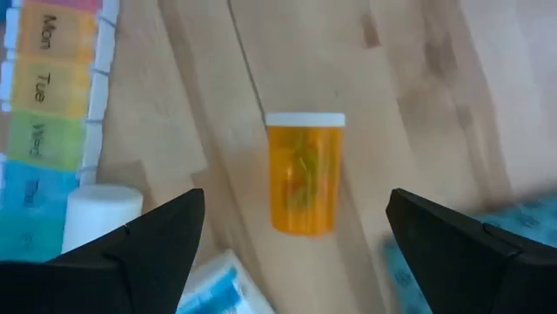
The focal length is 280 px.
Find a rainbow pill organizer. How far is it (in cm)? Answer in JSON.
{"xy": [48, 105], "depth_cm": 17.6}
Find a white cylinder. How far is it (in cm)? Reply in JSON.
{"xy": [98, 214], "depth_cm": 17.0}
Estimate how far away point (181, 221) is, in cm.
8.4
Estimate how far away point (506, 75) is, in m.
0.185
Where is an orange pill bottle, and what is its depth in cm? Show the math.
Location: (304, 173)
Endpoints: (305, 112), (305, 235)
Size in pixels = 235 - 112 = 123 px
True size ≈ 7.1 cm
Distance = focal length * true size / size in pixels = 280 * 7.1 / 123 = 16.2 cm
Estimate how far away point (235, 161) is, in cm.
20.6
